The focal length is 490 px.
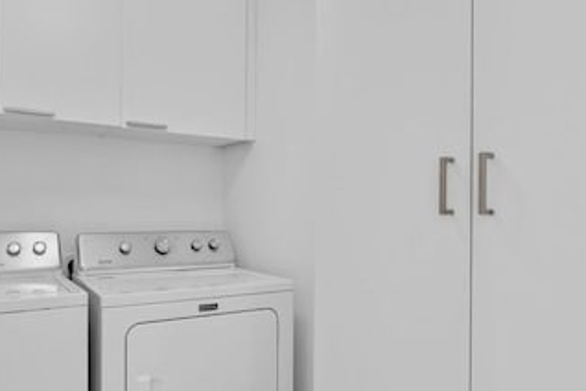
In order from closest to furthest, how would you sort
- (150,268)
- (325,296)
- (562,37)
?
(562,37), (325,296), (150,268)

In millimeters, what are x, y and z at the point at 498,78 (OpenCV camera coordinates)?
(371, -211, 922)

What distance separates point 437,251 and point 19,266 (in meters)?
1.67

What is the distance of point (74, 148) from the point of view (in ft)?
7.34

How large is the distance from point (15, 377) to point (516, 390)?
4.42 feet

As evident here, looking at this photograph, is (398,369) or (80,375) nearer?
(398,369)

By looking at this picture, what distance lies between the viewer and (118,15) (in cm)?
203

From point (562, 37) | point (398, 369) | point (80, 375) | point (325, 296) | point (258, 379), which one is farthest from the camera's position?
point (258, 379)

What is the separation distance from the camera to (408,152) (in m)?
1.09

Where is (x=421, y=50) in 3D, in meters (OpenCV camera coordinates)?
(0.27, -0.30, 1.06)

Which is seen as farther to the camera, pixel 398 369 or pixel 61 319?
pixel 61 319

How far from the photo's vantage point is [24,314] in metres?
1.44

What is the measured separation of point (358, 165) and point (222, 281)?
0.99 metres

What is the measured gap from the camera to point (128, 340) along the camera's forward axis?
159 centimetres

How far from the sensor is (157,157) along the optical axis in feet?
8.05

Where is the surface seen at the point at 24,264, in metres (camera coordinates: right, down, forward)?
(-1.09, 0.28, 1.93)

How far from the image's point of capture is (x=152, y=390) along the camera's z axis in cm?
163

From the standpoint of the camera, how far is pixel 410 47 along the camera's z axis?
1083mm

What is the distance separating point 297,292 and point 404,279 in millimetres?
1104

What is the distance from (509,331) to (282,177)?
141 cm

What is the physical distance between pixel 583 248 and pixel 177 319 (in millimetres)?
1289

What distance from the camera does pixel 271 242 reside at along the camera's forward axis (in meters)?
2.26

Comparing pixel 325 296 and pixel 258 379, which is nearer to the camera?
pixel 325 296
